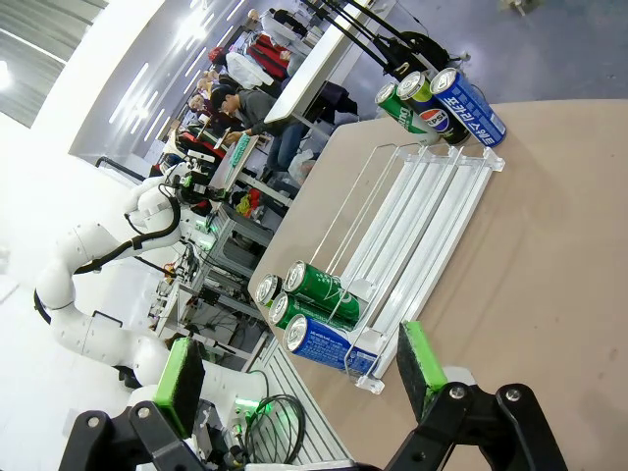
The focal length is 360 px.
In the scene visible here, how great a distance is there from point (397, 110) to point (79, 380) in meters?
3.44

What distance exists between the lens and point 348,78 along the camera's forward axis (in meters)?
4.02

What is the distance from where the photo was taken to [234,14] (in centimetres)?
417.0

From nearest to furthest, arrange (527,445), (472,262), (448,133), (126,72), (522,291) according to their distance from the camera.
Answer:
(527,445)
(522,291)
(472,262)
(448,133)
(126,72)

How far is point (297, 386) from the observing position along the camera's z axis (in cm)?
88.3

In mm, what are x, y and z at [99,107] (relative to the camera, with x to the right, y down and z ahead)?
(-2535, -1608, 3464)

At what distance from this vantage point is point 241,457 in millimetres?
784

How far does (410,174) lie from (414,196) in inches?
2.41

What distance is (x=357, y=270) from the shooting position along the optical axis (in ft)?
2.08

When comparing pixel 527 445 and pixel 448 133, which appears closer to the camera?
pixel 527 445

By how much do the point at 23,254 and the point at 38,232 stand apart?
13.65 inches

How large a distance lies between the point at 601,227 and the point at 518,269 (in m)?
0.11

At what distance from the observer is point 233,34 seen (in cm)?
435.3

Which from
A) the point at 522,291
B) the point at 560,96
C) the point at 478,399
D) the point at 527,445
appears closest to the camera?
the point at 527,445

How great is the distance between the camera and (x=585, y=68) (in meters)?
1.27

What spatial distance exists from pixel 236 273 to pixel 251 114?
1.34 meters

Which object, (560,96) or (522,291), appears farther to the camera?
(560,96)

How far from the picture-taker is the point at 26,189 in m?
3.03

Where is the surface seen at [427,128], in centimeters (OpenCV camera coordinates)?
(19.8, -20.4, 58.7)

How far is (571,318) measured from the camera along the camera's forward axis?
11.42 inches

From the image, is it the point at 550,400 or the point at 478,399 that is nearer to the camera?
the point at 478,399

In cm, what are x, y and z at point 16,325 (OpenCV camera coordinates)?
(-298.3, 81.3, 260.0)

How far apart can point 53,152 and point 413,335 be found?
170.50 inches
